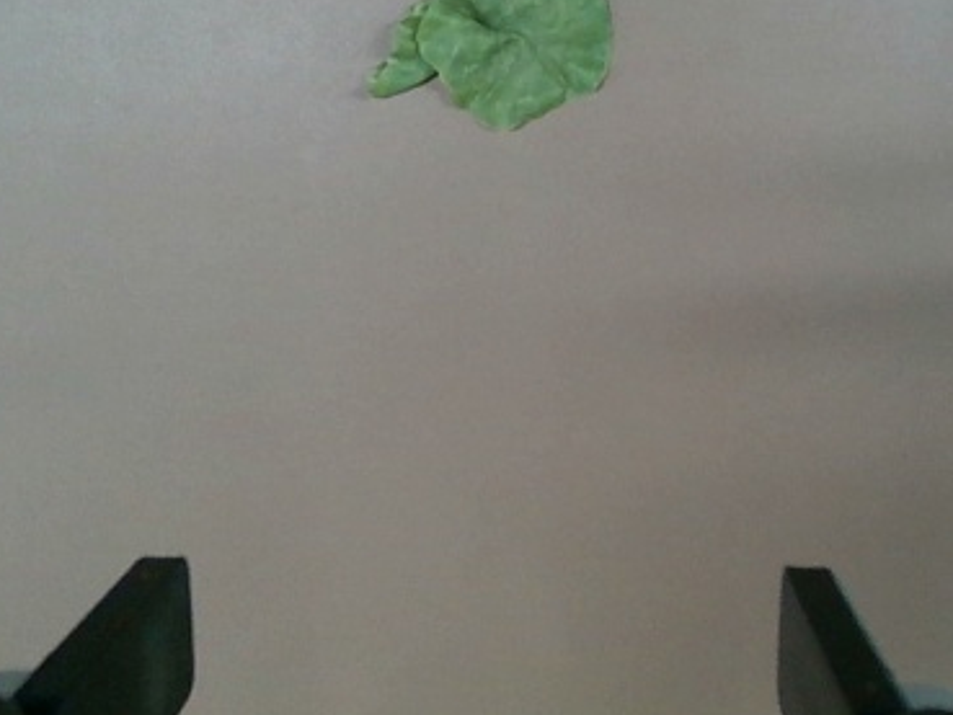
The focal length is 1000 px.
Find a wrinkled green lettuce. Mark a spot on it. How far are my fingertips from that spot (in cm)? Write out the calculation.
Where the fingertips would meet: at (487, 616), depth ≈ 16.4 cm
Wrinkled green lettuce: at (510, 27), depth ≈ 58.8 cm
Forward = object depth - fingertip depth = 58.8 - 16.4 = 42.4 cm
Right of the fingertips ≈ -1.3 cm
Down from the fingertips ≈ -18.6 cm
Total distance = sqrt(forward^2 + right^2 + down^2) = sqrt(42.4^2 + (-1.3)^2 + (-18.6)^2) = 46.3 cm
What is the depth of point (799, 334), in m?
0.63
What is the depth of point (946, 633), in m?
0.67
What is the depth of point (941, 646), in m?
0.67
